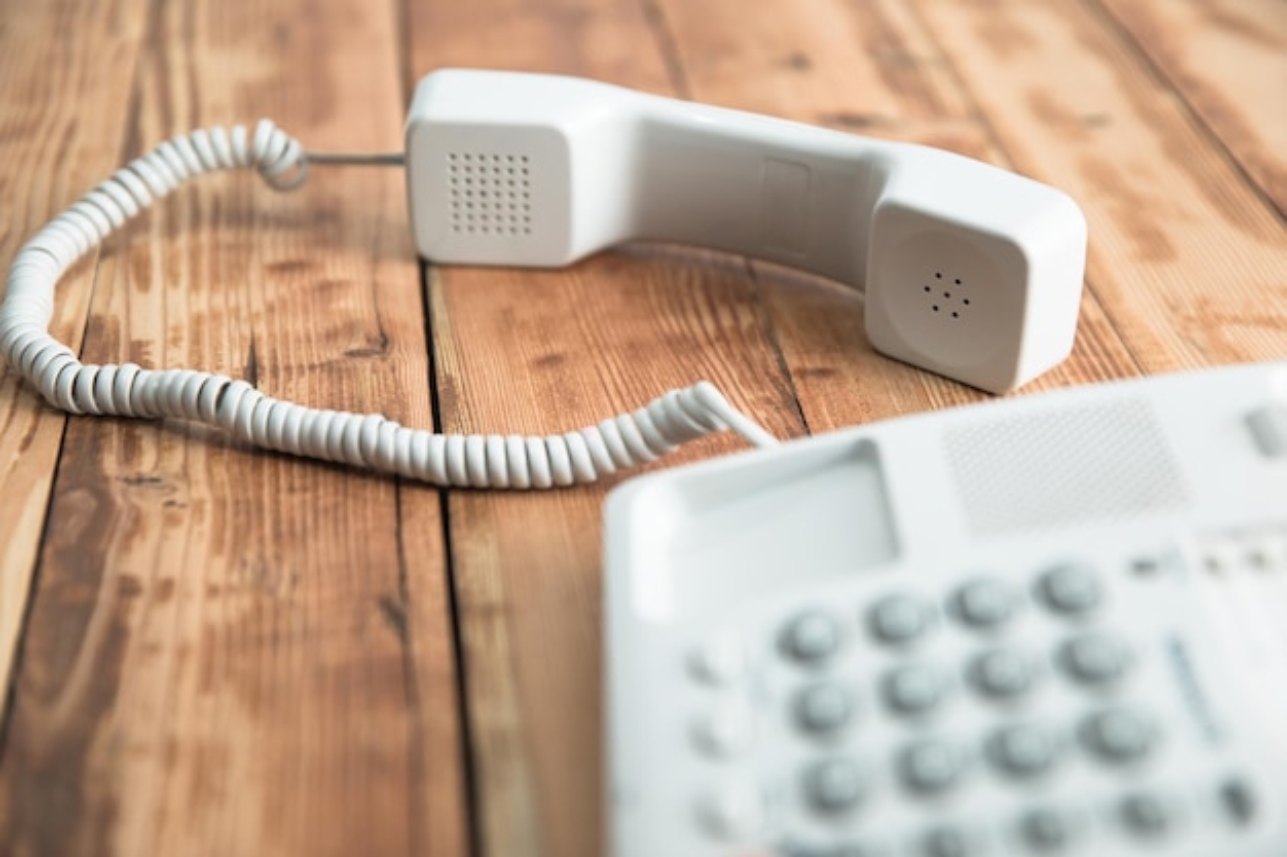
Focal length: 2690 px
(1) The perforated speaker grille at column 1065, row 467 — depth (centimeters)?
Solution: 58.4 cm
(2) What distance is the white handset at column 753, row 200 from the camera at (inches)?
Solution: 30.0 in
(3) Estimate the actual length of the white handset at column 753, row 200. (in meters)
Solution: 0.193 m
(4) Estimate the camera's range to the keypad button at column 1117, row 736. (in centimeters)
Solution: 53.1 cm
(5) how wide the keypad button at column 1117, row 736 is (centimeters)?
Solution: 1.5 cm
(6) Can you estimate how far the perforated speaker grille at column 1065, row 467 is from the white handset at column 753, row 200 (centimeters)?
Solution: 20.1 cm
